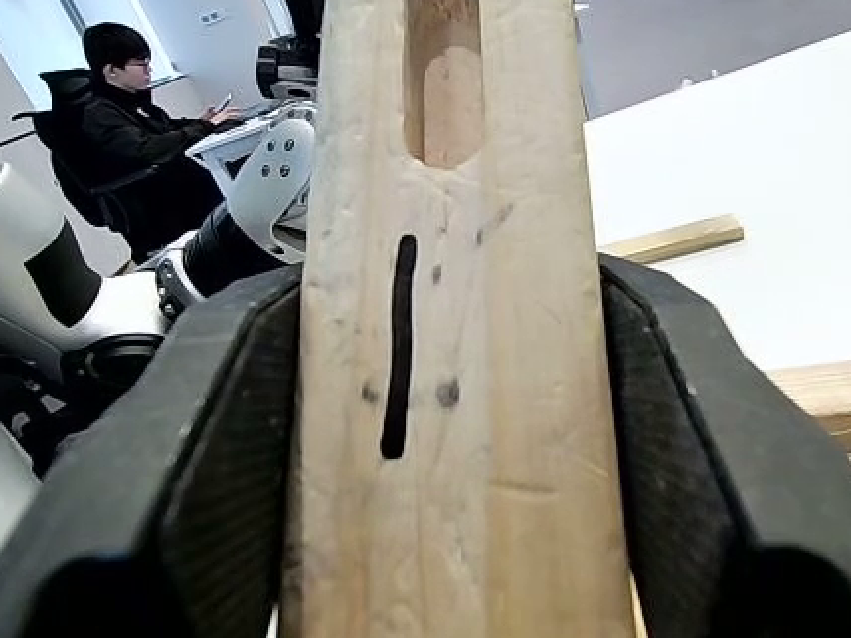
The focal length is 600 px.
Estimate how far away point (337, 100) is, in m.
0.090
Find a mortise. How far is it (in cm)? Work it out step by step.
Position in the image: (442, 12)
Edge pixels: (406, 63), (482, 63)
Span in the image = 482 - 406 = 76 px
Actual span ≈ 1.2 cm
Depth = focal length · actual span / span in the image = 600 · 1.2 / 76 = 9.5 cm
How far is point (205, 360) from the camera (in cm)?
6.5
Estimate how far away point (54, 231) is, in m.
0.344
